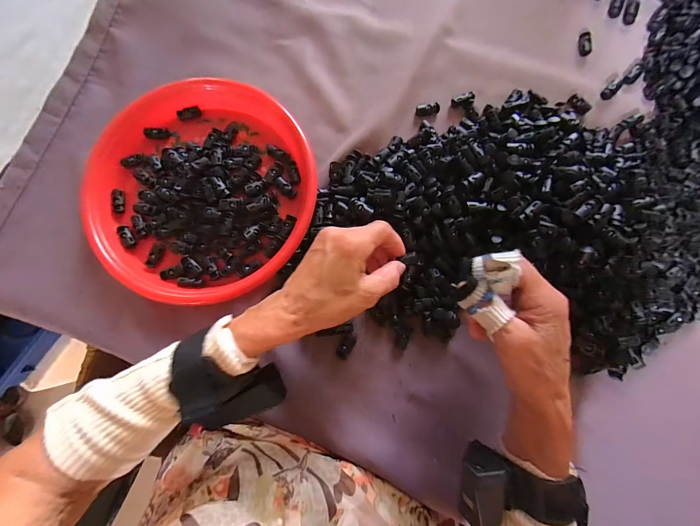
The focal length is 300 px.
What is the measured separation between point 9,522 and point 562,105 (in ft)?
1.937

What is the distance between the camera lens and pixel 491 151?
31.7 cm

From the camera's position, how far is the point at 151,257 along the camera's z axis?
0.346m

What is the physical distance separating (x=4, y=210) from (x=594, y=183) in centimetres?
66.1

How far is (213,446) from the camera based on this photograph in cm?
31.7

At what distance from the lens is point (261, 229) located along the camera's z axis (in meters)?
0.342

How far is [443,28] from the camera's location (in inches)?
14.84

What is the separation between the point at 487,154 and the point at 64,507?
1.468 feet

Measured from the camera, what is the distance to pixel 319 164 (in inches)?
14.06

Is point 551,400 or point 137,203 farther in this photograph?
point 137,203

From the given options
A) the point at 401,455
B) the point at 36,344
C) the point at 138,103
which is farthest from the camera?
the point at 36,344

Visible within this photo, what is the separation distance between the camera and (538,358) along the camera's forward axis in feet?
0.696

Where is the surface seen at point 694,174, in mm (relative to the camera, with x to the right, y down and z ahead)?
(382, -98, 335)

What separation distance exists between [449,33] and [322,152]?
22.2cm

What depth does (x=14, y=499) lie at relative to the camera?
0.591 feet

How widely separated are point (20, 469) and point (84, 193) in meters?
0.264

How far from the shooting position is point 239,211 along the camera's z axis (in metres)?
0.342

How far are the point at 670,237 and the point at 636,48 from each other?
25.5 centimetres

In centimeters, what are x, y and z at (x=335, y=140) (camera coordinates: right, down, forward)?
(-1.7, -14.7, 36.3)

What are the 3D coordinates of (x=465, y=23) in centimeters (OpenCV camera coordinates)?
(14.8, -30.7, 38.6)

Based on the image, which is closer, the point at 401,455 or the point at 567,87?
the point at 401,455

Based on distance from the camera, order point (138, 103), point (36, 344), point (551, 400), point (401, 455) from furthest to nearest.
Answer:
point (36, 344)
point (138, 103)
point (401, 455)
point (551, 400)

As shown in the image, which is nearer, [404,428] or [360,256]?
[360,256]
